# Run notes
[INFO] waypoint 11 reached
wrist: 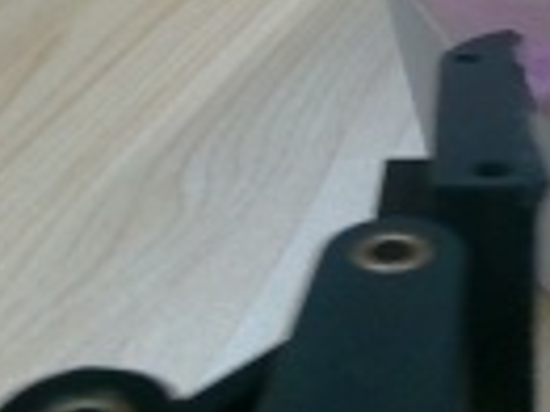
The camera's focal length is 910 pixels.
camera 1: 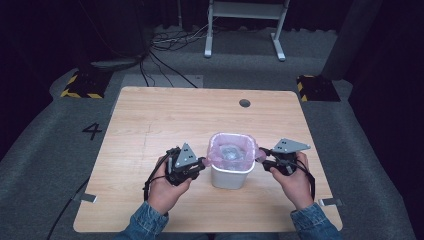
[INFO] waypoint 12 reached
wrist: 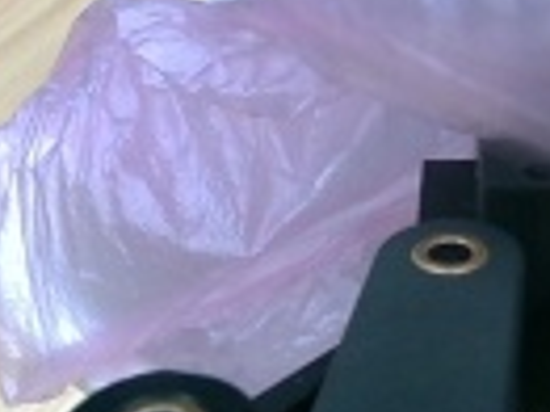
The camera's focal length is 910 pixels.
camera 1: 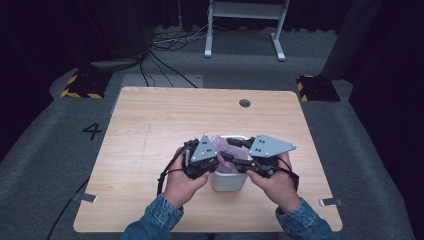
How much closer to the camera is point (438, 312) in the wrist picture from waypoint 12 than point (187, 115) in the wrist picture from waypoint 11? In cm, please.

20.1 centimeters.

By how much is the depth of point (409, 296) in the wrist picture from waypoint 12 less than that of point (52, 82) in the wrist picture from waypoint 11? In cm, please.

21.7 centimeters.

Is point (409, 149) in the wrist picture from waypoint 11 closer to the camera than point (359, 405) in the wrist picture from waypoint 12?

No.

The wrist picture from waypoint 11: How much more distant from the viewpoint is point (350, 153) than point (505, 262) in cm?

17.2 centimeters.

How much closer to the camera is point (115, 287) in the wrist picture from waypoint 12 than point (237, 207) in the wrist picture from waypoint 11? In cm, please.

12.0 centimeters.

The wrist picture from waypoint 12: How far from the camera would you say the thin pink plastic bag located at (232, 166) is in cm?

12.5 centimeters.

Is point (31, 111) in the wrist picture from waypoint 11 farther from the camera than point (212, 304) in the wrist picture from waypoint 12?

Yes.

